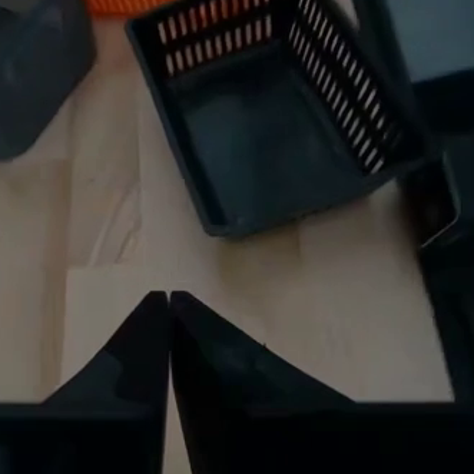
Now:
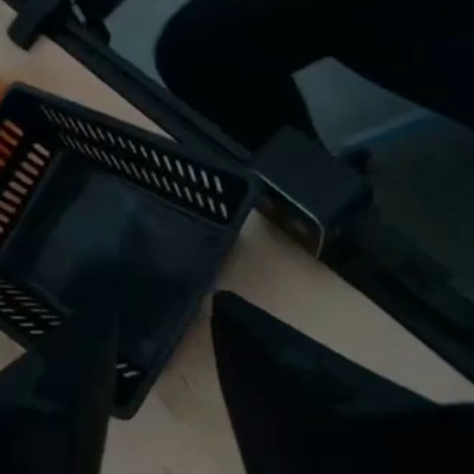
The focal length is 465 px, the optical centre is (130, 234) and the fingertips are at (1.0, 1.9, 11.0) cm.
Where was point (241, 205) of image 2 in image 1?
[395, 167]
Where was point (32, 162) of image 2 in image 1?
[254, 29]
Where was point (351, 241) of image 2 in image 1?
[473, 248]
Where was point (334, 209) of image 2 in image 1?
out of view
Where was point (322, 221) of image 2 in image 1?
[460, 218]
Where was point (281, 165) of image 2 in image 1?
[464, 158]
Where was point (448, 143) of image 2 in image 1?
out of view
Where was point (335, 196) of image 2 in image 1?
out of view
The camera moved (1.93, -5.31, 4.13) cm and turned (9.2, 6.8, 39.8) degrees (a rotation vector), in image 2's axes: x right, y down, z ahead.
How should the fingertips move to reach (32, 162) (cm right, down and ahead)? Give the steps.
Same point in image 1: (254, 29)
Lens distortion: small
Corrected for the turn = (254, 29) rotated by (-9.2, -6.8, -39.8) degrees = (71, 98)
Parallax in y = 98 - 162 = -64 px
Pixels from centre = 98 - 234 = -136 px
Depth = (focal length * move down - pixels from centre * move ahead) / parallax = (465 * (-5.31) - (-136) * 4.13) / (-64) = (-2469.15 - (-561.68)) / (-64) = -1907.47 / (-64) = 29.8 cm
Right of the camera = (x - centre x) * depth / focal length = (32 - 130) * 29.8 / 465 = -6.3 cm
Down from the camera = (y - centre y) * depth / focal length = (162 - 234) * 29.8 / 465 = -4.6 cm
From the fingertips = (right, down, depth) - fingertips = (-6.3, -4.6, 29.8) - (1.0, 1.9, 11.0) = (-7.3, -6.5, 18.8) cm
If I closed now, would that point be between the fingertips? no
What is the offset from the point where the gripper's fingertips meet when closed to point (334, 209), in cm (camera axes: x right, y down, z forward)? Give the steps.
Same point in image 1: out of view, so can't triangulate
Depth by eye: about 17.6 cm
Right of the camera = (x - centre x) * depth / focal length = (334 - 130) * 17.6 / 465 = 7.7 cm
Down from the camera = (y - centre y) * depth / focal length = (209 - 234) * 17.6 / 465 = -0.9 cm
From the fingertips = (right, down, depth) - fingertips = (7.7, -0.9, 17.6) - (1.0, 1.9, 11.0) = (6.7, -2.8, 6.6) cm
If I closed now, would that point be between the fingertips? no
